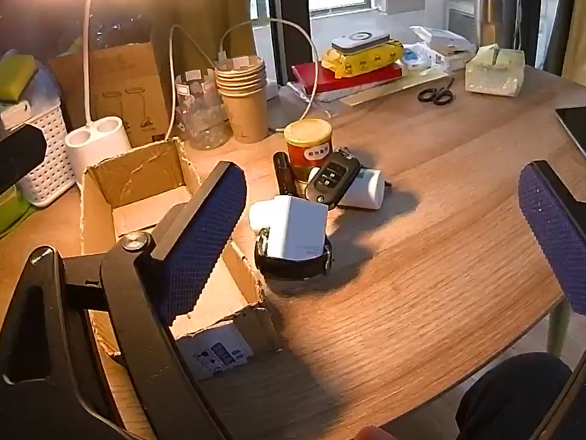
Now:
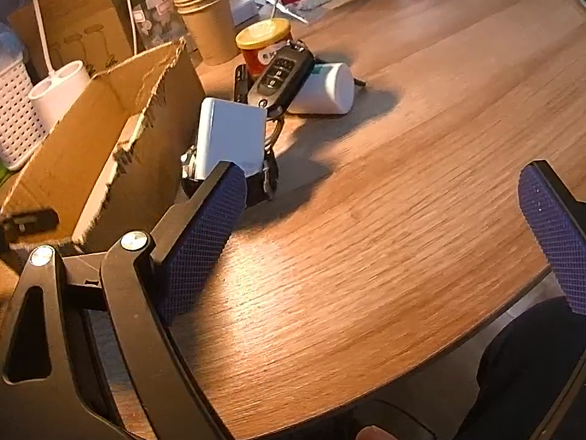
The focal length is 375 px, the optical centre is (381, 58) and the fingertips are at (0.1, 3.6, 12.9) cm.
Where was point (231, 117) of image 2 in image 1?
[300, 212]
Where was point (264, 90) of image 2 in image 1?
[320, 188]
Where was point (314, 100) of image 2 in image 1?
[356, 197]
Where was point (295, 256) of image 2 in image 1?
[353, 316]
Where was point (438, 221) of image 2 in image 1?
[457, 293]
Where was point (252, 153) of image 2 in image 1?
[315, 239]
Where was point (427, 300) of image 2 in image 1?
[454, 345]
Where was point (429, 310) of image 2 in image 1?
[456, 350]
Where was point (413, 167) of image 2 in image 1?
[436, 255]
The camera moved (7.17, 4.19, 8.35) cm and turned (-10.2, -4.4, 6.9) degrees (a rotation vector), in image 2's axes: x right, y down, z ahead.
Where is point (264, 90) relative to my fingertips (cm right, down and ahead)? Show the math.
In image 1: (320, 188)
Lens distortion: small
Corrected for the turn = (320, 188) rotated by (10.2, 4.4, -6.9) degrees = (363, 121)
Shift in x = 363 - 264 = 99 px
Pixels from centre = 363 - 381 = -18 px
Depth = (focal length * move right - pixels from centre * move ahead) / shift = (375 * 7.17 - (-18) * 8.35) / 99 = (2688.75 - (-150.3)) / 99 = 2839.05 / 99 = 28.7 cm
Right of the camera: about -9.3 cm
Down from the camera: about 2.5 cm
From the fingertips = (right, down, depth) - fingertips = (-9.3, 2.5, 28.7) - (0.1, 3.6, 12.9) = (-9.4, -1.1, 15.8) cm
Would closing now pinch that exact spot? no
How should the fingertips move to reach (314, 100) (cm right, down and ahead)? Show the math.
In image 1: (356, 197)
Lens distortion: small
Corrected for the turn = (356, 197) rotated by (10.2, 4.4, -6.9) degrees = (398, 125)
Shift in x = 398 - 314 = 84 px
Pixels from centre = 398 - 381 = 17 px
Depth = (focal length * move right - pixels from centre * move ahead) / shift = (375 * 7.17 - 17 * 8.35) / 84 = (2688.75 - 141.95) / 84 = 2546.8 / 84 = 30.3 cm
Right of the camera = (x - centre x) * depth / focal length = (314 - 381) * 30.3 / 375 = -5.4 cm
Down from the camera = (y - centre y) * depth / focal length = (100 - 58) * 30.3 / 375 = 3.4 cm
From the fingertips = (right, down, depth) - fingertips = (-5.4, 3.4, 30.3) - (0.1, 3.6, 12.9) = (-5.5, -0.2, 17.4) cm
Would closing now pinch that exact spot? no
